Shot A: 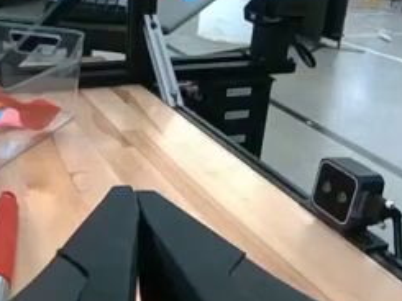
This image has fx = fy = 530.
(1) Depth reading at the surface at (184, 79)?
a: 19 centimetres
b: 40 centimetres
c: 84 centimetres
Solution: c
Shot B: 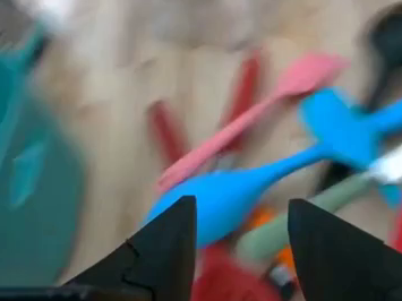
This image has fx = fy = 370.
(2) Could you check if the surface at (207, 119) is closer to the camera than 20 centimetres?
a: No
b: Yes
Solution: a
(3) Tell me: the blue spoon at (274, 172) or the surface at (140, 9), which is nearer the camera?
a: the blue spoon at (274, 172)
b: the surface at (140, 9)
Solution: a
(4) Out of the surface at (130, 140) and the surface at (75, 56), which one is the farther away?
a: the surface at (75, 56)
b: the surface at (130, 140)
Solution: a
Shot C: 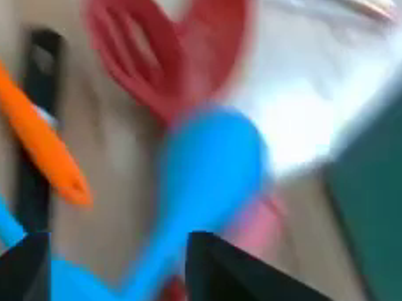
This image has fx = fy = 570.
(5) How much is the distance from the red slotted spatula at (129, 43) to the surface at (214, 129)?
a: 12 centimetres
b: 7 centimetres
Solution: b
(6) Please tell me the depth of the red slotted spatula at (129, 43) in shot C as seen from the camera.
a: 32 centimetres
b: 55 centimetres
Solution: a
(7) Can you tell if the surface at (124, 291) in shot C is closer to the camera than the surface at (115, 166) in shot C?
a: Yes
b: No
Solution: a
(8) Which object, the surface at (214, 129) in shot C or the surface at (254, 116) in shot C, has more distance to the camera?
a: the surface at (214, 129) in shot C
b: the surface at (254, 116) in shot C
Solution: b
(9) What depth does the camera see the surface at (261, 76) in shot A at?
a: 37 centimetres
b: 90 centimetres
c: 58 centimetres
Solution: b
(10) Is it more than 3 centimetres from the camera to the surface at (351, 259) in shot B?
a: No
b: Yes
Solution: b
